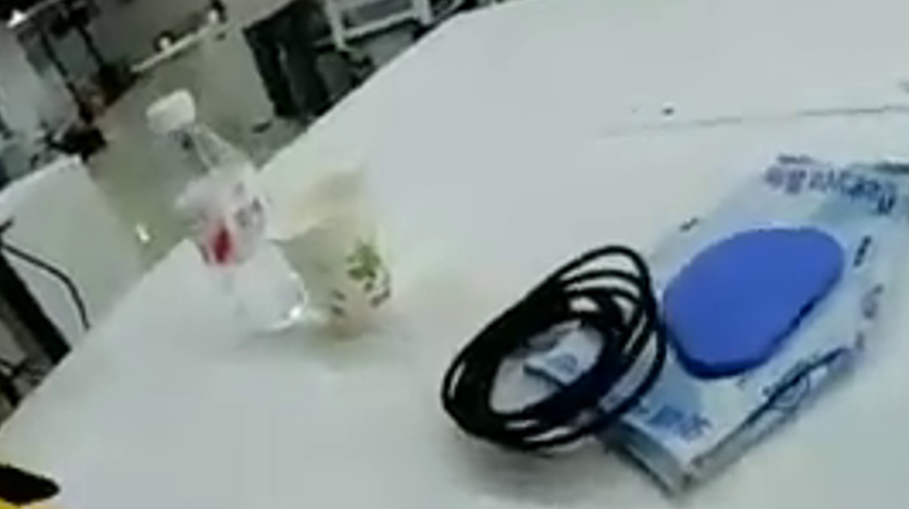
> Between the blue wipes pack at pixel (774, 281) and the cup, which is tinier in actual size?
the cup
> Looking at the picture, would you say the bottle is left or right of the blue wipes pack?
left
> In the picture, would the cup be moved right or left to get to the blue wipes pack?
right
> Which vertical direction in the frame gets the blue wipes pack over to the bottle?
up
